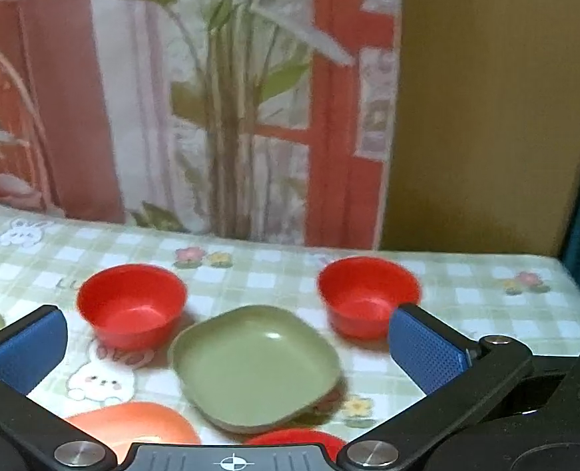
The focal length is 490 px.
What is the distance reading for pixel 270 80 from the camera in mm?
617

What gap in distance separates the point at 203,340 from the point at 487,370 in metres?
0.44

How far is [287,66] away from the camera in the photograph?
605 mm

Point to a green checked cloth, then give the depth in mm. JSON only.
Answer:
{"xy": [270, 266], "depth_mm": 654}

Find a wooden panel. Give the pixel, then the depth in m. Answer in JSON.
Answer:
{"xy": [497, 26], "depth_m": 0.568}

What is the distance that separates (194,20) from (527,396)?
0.59 m

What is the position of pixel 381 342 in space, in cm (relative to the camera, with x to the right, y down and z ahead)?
(10.2, 11.8, 53.7)

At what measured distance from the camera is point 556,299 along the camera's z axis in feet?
1.99

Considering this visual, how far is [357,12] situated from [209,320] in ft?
1.31

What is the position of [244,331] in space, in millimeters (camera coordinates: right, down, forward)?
(-47, 102, 524)

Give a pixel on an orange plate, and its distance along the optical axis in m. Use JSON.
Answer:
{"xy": [138, 420], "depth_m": 0.395}

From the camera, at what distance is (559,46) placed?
0.56m

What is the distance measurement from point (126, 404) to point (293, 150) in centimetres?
40.3

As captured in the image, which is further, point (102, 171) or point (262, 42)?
point (102, 171)

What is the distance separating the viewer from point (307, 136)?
65.6 centimetres

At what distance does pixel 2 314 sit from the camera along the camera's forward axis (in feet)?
1.69

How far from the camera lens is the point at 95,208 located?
75.7 centimetres

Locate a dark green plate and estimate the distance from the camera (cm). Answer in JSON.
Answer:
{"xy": [259, 367], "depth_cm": 48.9}

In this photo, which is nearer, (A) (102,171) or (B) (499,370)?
(B) (499,370)

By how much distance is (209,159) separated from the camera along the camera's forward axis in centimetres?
69.0

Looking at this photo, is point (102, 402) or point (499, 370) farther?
point (102, 402)
